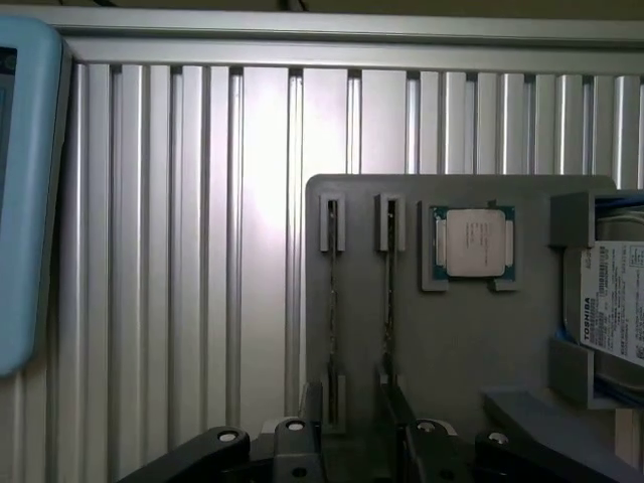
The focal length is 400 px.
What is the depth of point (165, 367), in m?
0.26
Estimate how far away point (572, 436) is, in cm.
19.8
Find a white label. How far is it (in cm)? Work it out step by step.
Pixel: (611, 324)
Opposite edges: (611, 242), (611, 353)
Span in the image = 353 − 242 = 111 px
Actual span ≈ 6.1 cm
Distance = focal length × actual span ÷ span in the image = 400 × 6.1 ÷ 111 = 22.0 cm
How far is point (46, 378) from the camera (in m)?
0.26
